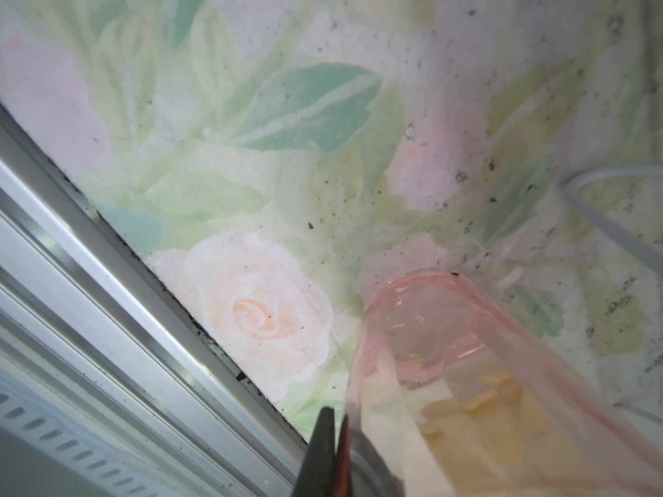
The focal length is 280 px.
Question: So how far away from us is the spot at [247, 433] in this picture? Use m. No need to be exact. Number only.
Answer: 0.17

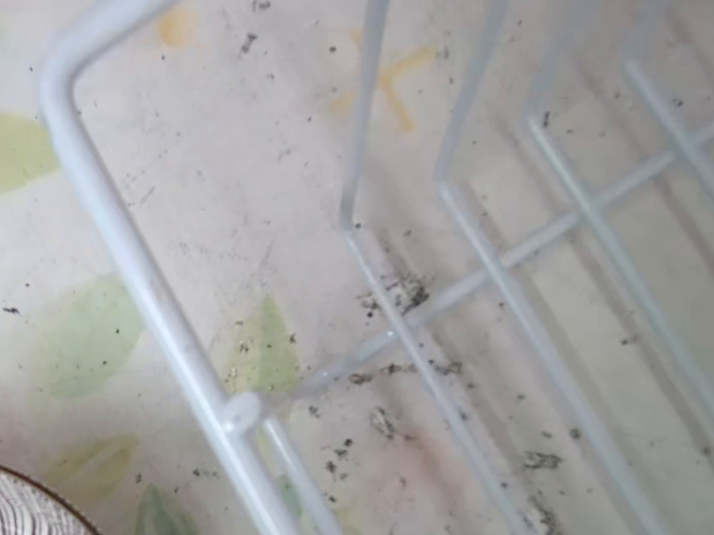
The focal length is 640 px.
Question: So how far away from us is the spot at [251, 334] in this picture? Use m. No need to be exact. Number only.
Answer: 0.19

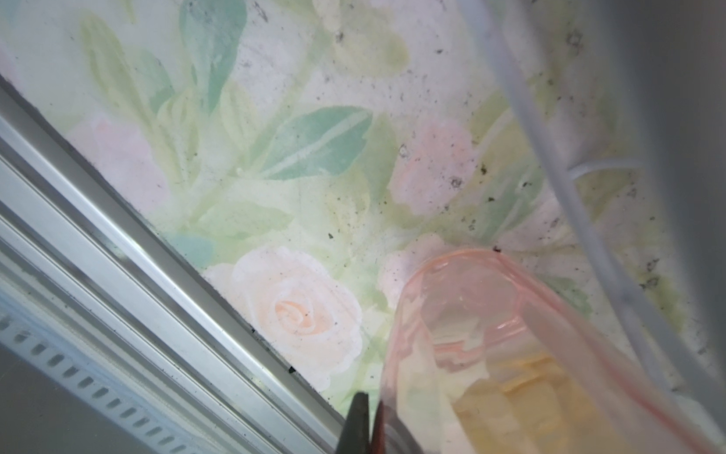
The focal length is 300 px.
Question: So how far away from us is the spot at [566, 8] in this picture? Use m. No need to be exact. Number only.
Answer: 0.10

